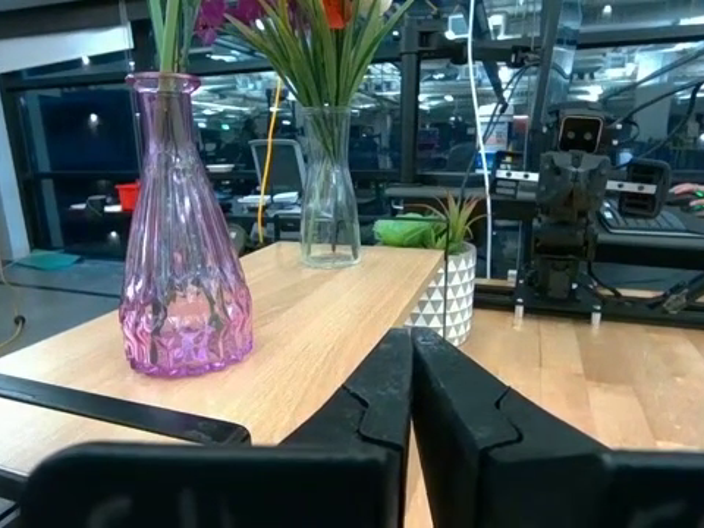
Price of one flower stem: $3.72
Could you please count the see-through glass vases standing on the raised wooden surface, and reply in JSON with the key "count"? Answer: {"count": 2}
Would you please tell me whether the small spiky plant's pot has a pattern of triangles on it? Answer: Yes, it does.
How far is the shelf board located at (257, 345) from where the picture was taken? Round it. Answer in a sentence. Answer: The distance between the lens and the shelf board located at (257, 345) is 11 inches.
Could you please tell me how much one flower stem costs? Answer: One flower stem costs $3.72.
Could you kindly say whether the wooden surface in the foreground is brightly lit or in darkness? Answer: The wooden surface in the foreground is brightly lit.
